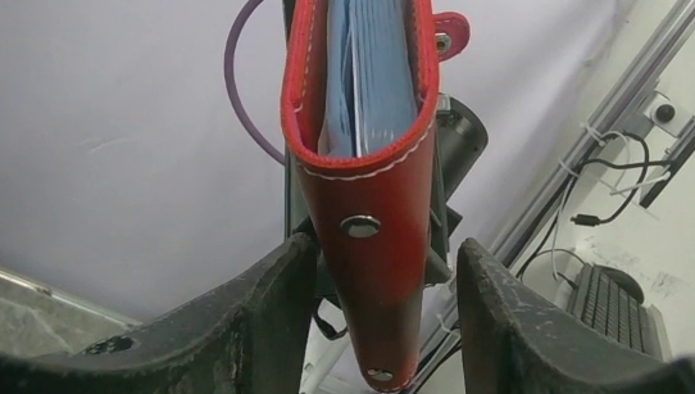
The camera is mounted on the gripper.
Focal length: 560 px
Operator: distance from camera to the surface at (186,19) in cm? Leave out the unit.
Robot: 68.6
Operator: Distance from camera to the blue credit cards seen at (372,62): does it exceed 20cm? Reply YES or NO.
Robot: NO
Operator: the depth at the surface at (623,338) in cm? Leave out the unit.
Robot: 67.0
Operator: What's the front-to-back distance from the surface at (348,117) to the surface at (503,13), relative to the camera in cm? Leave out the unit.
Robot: 60.4
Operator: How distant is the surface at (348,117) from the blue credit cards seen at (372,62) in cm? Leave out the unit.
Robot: 1.5
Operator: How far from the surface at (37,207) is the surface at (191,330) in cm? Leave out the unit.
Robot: 79.5
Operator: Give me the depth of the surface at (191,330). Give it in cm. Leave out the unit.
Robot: 8.6
